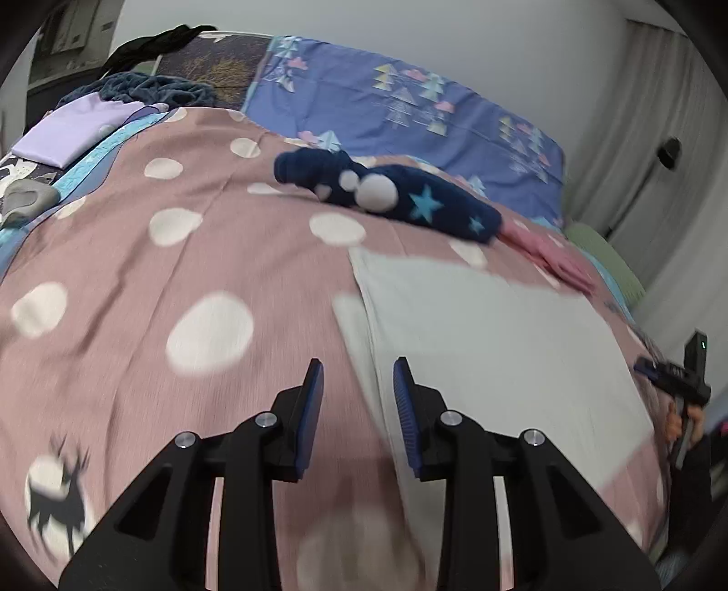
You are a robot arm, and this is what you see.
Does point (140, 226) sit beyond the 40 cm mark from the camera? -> no
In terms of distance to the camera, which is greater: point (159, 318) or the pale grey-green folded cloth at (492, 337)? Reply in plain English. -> It would be the pale grey-green folded cloth at (492, 337).
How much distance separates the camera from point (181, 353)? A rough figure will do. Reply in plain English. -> Depth: 16 cm.
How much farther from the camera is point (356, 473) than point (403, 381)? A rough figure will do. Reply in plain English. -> 3 cm behind.
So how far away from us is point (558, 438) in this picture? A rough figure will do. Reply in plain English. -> Somewhere near 18 cm.
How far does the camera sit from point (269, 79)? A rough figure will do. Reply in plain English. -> I'd say 72 cm.
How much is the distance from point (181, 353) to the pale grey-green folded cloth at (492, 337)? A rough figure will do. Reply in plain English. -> About 27 cm.
